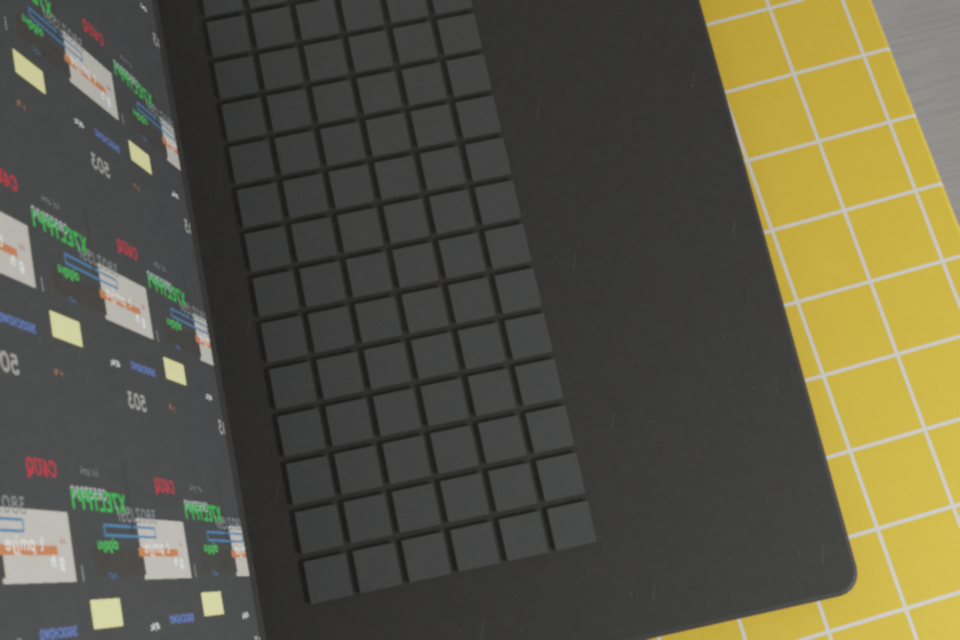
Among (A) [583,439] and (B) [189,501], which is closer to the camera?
(B) [189,501]

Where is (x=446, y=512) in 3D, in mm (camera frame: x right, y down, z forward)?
(-13, 74, 475)

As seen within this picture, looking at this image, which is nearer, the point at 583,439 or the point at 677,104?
the point at 583,439

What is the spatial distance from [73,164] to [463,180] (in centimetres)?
16.7

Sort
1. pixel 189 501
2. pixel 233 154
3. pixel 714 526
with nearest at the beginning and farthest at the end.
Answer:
pixel 189 501 → pixel 714 526 → pixel 233 154

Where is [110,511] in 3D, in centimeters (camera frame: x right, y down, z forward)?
(-10.7, 5.5, 35.6)

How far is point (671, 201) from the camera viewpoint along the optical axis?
0.50m

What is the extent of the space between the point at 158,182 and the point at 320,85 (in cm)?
8.6

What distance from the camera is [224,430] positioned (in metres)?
0.47

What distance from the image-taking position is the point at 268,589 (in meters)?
0.47

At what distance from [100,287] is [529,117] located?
7.91 inches

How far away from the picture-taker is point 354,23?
0.52 meters

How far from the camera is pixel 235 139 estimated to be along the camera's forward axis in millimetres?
508

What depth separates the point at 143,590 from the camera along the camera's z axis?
365 mm

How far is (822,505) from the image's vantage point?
477 mm

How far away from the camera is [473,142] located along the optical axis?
509 millimetres

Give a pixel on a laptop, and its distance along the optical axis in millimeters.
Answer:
(391, 328), 491 millimeters

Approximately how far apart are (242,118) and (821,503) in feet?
0.92
